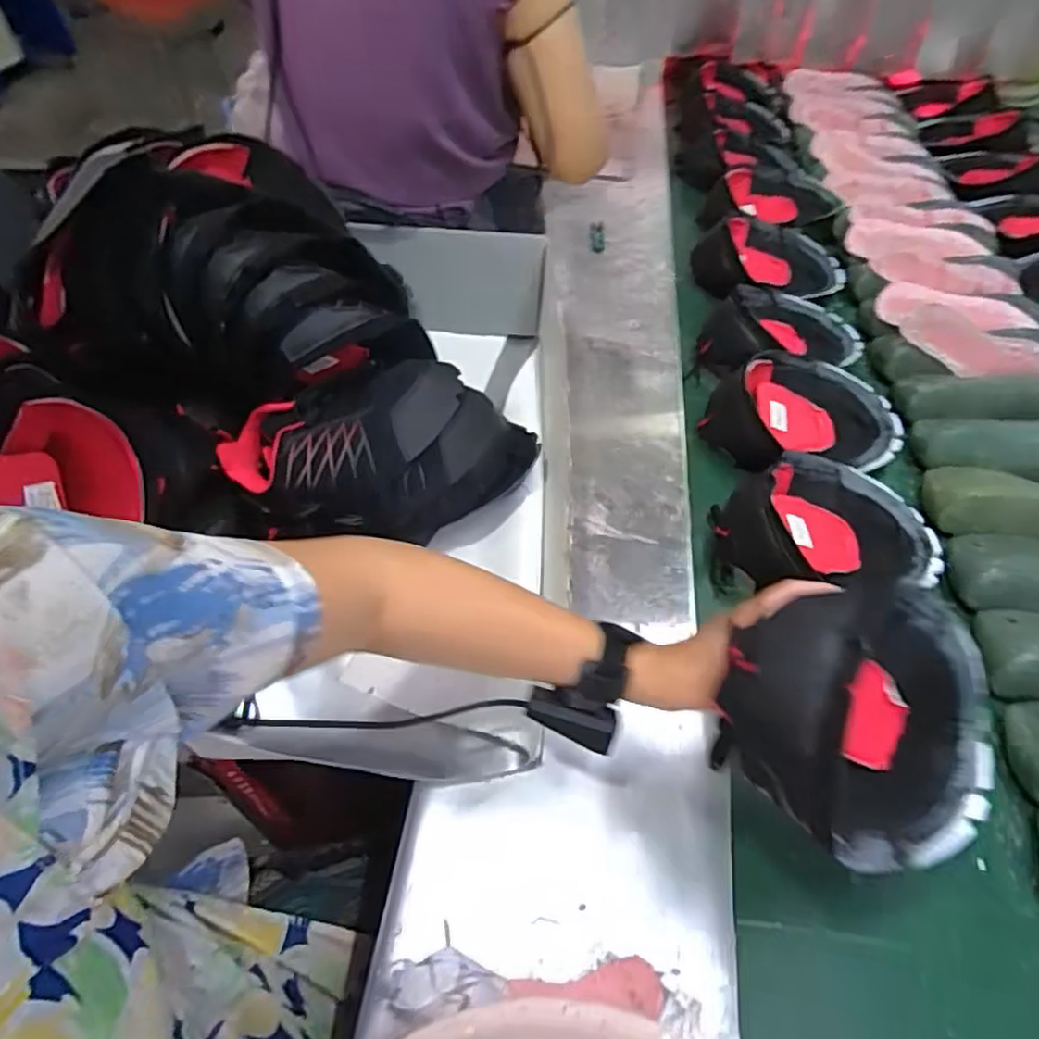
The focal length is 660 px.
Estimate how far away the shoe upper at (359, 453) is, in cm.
64.4
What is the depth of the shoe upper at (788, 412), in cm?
82.3
